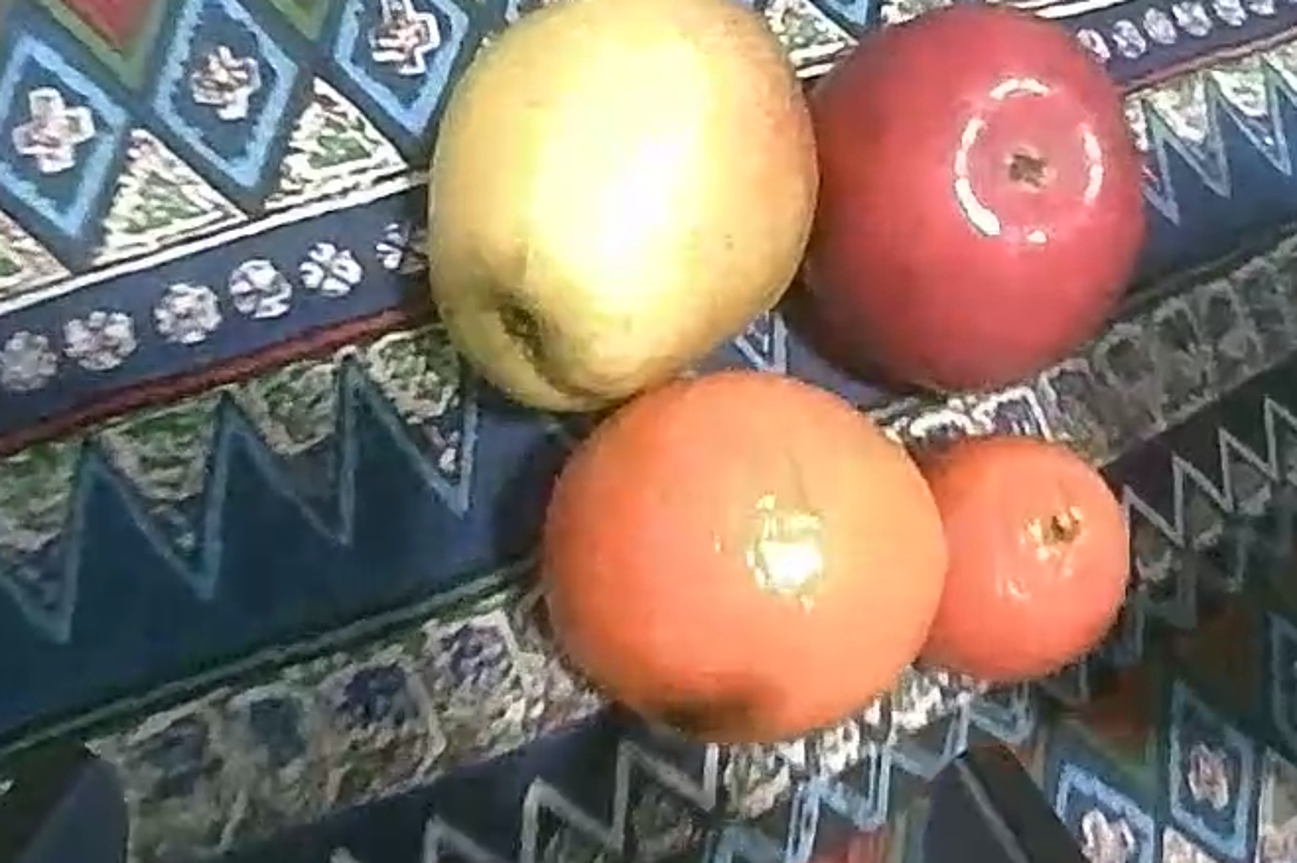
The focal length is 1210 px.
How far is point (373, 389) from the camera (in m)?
0.219
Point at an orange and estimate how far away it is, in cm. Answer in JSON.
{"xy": [740, 531], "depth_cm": 16.7}
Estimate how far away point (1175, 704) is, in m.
0.228
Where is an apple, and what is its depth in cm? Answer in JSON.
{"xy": [619, 174], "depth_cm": 17.1}
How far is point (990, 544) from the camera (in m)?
0.190
